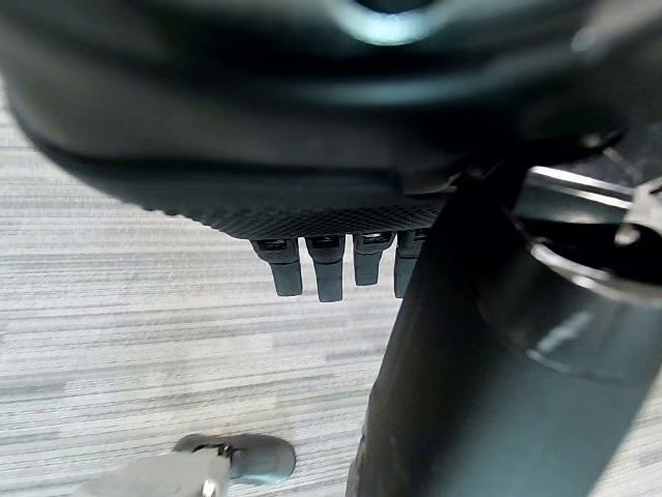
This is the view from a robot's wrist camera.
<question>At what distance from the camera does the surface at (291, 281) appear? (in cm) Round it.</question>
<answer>17 centimetres.</answer>
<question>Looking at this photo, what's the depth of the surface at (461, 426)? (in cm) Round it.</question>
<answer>6 centimetres.</answer>
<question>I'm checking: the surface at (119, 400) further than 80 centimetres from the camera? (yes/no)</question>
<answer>No.</answer>
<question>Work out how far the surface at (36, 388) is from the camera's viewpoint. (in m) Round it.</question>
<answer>0.50 metres.</answer>
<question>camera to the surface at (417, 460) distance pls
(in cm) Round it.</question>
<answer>7 centimetres.</answer>
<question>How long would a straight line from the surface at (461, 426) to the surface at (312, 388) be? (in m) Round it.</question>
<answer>0.56 metres.</answer>
